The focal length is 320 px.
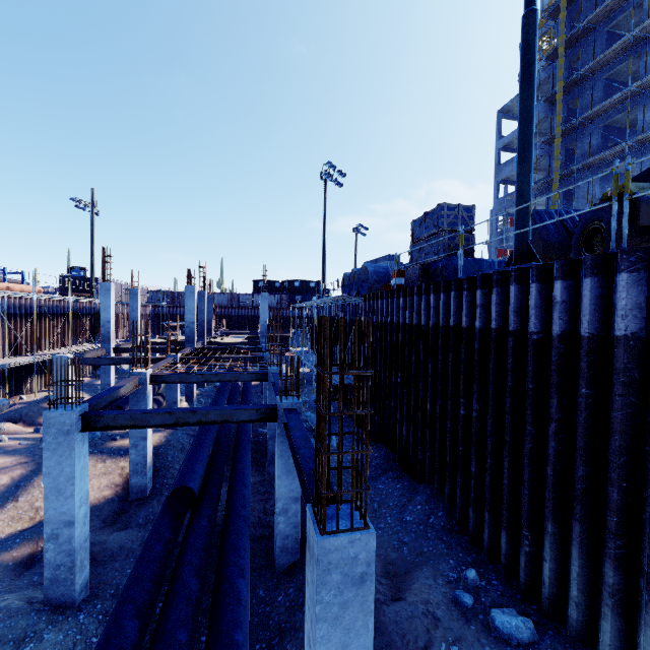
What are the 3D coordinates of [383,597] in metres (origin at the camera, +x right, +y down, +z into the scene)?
(1.14, 5.34, 6.36)

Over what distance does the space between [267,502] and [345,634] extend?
8.67 metres

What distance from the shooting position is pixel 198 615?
5.69 metres

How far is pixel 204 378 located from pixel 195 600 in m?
7.81

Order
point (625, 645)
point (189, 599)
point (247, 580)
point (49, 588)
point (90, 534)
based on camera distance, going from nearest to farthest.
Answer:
point (625, 645) < point (189, 599) < point (247, 580) < point (49, 588) < point (90, 534)

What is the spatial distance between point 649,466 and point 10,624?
11503 millimetres

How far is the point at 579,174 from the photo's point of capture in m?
29.4

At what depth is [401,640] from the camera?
551 centimetres

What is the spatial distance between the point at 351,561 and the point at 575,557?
442cm

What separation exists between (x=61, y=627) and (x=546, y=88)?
5253 centimetres

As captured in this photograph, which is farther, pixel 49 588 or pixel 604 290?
pixel 49 588

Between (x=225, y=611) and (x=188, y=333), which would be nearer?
(x=225, y=611)

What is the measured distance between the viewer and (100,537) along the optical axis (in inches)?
389

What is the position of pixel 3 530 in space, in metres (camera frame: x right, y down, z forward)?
(-10.15, 6.49, 10.26)

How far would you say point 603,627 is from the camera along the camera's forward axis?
477 centimetres

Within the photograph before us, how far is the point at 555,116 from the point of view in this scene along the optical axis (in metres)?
32.1

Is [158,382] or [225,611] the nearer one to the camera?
[225,611]

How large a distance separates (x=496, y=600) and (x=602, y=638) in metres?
1.71

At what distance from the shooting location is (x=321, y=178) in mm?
27938

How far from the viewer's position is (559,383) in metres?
5.54

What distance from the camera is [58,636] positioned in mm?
6539

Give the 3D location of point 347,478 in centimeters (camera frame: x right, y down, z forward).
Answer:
(78, 526, 1111)

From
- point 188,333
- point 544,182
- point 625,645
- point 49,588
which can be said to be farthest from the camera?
point 544,182
